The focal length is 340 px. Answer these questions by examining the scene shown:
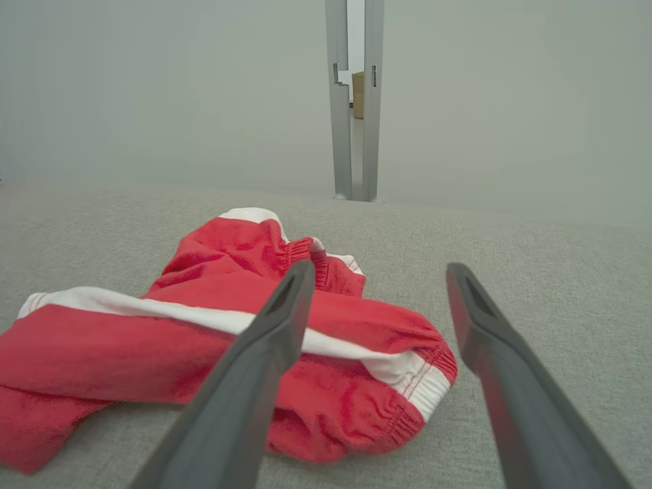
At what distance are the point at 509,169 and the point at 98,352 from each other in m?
0.68

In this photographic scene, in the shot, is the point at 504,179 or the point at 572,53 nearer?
the point at 572,53

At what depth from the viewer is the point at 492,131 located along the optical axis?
1.957 ft

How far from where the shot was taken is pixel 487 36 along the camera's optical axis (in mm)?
524

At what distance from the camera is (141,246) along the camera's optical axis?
345 millimetres

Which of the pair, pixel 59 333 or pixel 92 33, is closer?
pixel 59 333

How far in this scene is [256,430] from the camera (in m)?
0.07

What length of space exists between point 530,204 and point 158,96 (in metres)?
0.81

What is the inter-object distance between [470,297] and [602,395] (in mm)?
181

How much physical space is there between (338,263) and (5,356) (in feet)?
0.66

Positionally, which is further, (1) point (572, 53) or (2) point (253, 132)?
(2) point (253, 132)

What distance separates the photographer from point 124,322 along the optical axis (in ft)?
0.63

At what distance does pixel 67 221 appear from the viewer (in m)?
0.40

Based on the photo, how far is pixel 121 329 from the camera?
7.42 inches

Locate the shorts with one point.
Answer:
(218, 352)

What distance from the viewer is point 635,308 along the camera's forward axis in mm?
240

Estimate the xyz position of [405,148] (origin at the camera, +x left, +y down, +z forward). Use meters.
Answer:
(-0.160, -0.193, 0.657)

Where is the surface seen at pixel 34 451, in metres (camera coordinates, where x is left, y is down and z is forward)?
(0.144, 0.102, 0.175)
